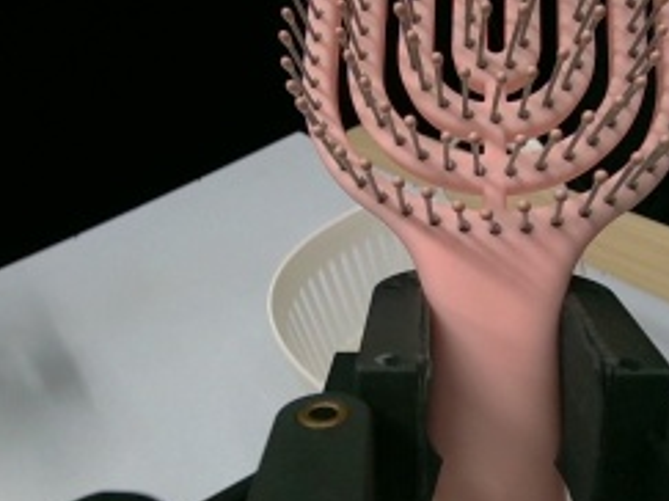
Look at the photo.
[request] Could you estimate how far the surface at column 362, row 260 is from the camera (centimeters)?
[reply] Around 32.8 centimeters
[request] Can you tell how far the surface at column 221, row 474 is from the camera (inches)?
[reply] Around 13.0 inches
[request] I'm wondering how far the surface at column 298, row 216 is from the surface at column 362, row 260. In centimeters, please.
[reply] Around 22.1 centimeters
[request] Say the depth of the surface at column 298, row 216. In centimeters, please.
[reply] Around 54.2 centimeters
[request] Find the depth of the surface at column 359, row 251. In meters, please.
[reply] Around 0.327 meters
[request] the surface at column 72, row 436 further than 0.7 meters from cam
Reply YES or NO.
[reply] NO
